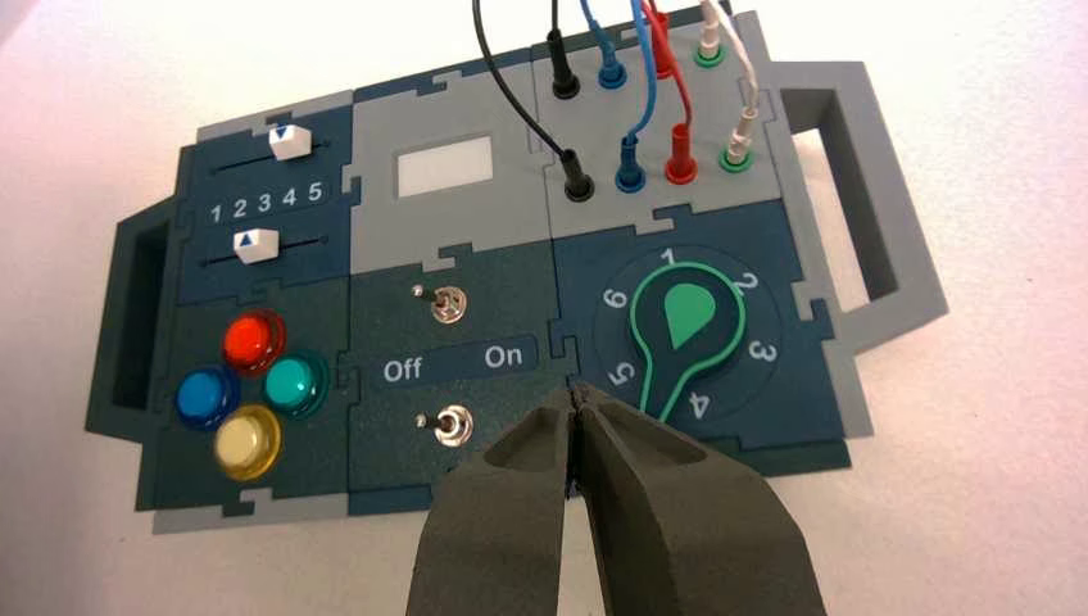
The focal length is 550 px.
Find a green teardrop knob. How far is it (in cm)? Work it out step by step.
Location: (683, 329)
Edge pixels: (634, 294), (708, 367)
Apparent size = √((708 − 634)² + (367 − 294)²) = 104 px
Real size ≈ 3.7 cm
Distance from the camera = focal length × real size ÷ apparent size = 550 × 3.7 ÷ 104 = 19.6 cm
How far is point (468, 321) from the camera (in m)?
0.237
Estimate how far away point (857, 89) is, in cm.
23.0
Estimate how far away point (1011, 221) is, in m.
0.282
